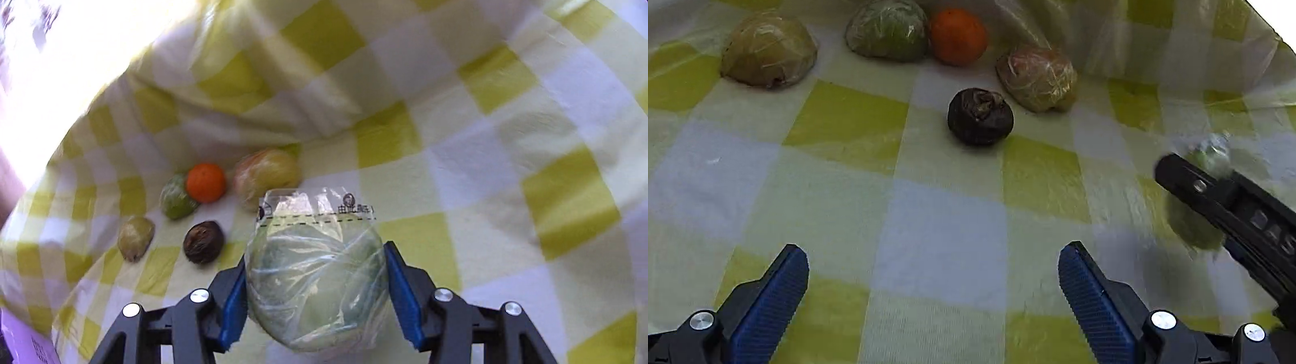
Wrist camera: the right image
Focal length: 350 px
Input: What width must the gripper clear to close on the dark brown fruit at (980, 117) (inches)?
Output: Roughly 1.5 in
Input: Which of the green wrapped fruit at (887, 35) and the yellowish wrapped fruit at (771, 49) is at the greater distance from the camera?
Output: The green wrapped fruit
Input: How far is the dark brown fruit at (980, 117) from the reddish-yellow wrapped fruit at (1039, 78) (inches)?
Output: Roughly 2.7 in
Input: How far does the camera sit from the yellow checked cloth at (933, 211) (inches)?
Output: Roughly 6.4 in
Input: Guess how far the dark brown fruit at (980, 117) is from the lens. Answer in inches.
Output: Roughly 7.4 in
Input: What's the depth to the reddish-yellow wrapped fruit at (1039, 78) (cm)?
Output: Roughly 22.8 cm
